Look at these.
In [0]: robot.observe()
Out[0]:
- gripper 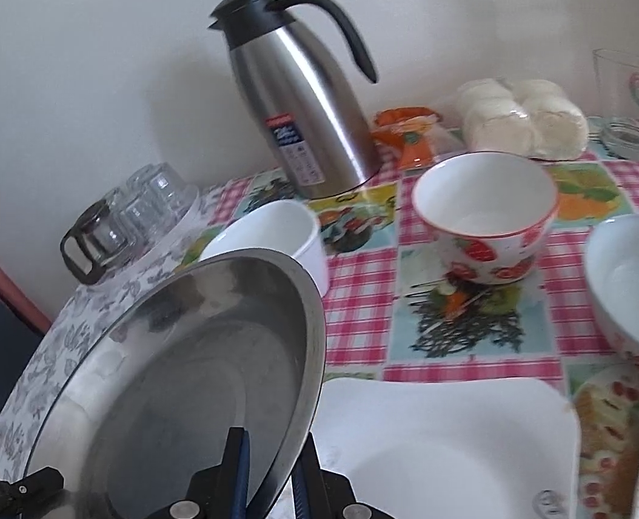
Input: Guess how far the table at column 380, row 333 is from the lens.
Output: 27.2 cm
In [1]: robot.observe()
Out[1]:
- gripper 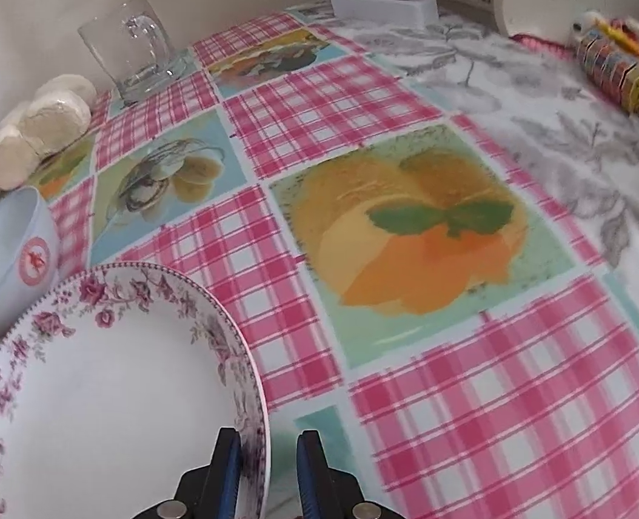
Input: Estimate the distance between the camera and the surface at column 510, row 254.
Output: 15.1 cm
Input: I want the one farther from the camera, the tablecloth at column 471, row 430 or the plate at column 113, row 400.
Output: the plate
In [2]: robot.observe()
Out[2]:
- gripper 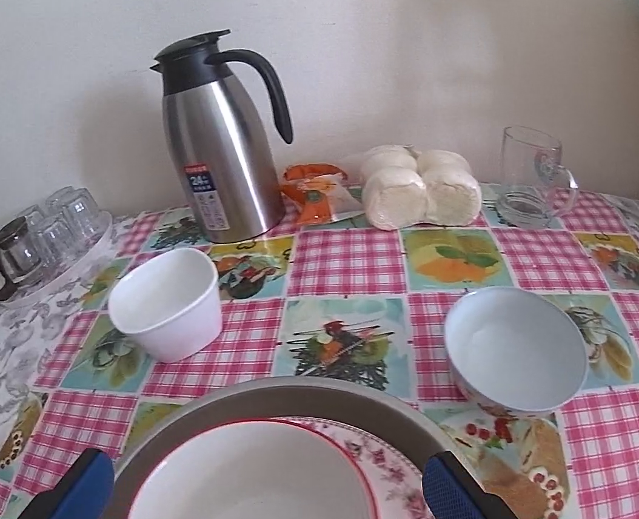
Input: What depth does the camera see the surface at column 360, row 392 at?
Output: 21.9 cm
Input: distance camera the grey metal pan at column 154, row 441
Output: 20.2 cm
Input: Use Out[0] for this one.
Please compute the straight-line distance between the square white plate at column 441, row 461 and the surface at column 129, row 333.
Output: 22.2 cm
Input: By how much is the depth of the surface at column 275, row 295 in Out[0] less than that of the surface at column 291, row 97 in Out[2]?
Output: 34.5 cm
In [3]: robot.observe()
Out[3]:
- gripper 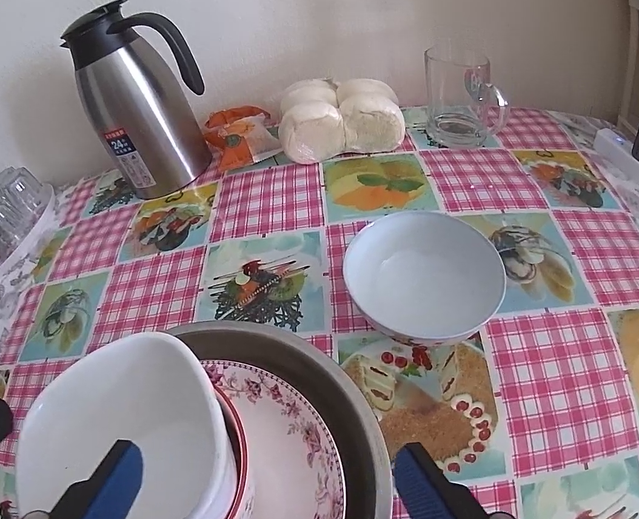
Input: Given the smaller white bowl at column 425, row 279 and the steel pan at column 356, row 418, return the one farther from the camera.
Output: the smaller white bowl
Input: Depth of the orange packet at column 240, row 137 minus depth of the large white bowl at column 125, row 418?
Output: 29.3 cm
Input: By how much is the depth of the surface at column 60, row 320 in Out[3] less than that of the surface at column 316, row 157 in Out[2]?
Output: 24.2 cm
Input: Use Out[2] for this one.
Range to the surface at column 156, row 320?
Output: 37.6 cm
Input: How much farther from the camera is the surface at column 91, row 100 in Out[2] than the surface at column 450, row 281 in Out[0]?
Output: 25.4 cm
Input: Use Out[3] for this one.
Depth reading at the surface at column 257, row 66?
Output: 51.7 cm
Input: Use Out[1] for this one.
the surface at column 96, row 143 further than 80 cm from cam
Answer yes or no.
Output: no
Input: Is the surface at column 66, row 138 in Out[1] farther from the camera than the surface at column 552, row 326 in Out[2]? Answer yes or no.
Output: yes
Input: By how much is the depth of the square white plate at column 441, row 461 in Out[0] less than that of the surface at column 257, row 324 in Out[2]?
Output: 18.1 cm
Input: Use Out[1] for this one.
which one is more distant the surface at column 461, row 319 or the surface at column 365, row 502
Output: the surface at column 461, row 319
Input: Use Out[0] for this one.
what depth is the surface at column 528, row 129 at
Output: 33.3 cm
